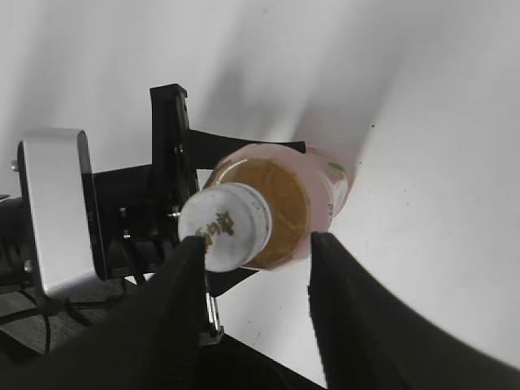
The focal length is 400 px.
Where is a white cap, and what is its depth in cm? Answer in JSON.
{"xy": [230, 213], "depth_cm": 13.3}
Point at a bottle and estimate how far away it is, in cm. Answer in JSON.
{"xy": [291, 194], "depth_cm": 17.1}
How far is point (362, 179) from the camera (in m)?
0.328
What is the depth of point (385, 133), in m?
0.319
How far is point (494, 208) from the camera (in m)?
0.302
